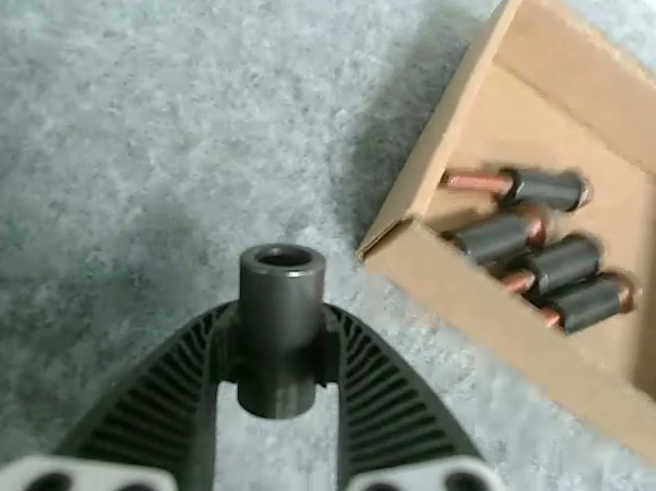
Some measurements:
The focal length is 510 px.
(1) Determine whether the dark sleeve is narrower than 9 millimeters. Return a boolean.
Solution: false
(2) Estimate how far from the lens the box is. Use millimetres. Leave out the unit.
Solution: 173
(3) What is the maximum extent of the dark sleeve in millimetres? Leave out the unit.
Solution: 39
